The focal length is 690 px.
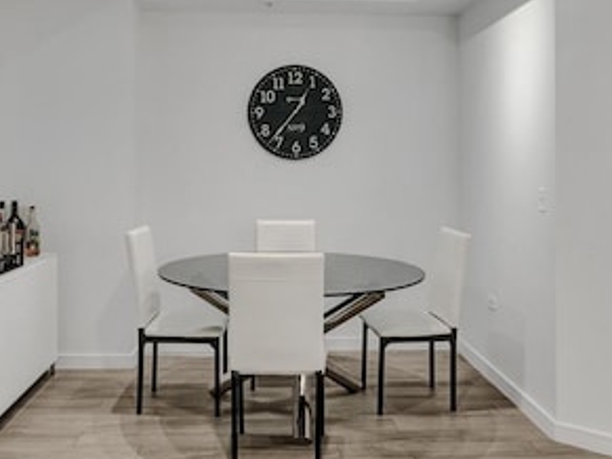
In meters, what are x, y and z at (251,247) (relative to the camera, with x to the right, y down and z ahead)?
(-0.38, 0.11, 4.82)

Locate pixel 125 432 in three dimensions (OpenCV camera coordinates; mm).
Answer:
(-891, 985, 3460)

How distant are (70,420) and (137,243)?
0.97 m

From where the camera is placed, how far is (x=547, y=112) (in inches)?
135

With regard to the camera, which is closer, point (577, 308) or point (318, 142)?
point (577, 308)

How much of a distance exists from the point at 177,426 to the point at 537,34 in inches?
107

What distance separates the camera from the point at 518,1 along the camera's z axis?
12.4 ft

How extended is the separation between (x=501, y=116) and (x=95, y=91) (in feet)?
8.26

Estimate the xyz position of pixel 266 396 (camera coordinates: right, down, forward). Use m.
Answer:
(-0.23, 0.93, 3.99)

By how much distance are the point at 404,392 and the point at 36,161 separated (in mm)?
2659

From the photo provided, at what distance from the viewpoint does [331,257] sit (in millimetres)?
4180

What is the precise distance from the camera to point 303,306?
9.72ft

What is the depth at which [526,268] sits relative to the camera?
3.78m

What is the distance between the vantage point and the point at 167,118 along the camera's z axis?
4.70 m

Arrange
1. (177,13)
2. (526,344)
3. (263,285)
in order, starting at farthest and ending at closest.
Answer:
(177,13)
(526,344)
(263,285)

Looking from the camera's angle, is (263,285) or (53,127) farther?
(53,127)

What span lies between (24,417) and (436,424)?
6.98 ft

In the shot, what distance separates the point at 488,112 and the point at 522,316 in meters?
1.30

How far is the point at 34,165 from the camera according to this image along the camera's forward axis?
428 centimetres

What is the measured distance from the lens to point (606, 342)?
10.9ft

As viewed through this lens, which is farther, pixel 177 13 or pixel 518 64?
pixel 177 13

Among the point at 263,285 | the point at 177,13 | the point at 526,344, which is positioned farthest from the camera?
the point at 177,13

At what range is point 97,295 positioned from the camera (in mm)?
4397
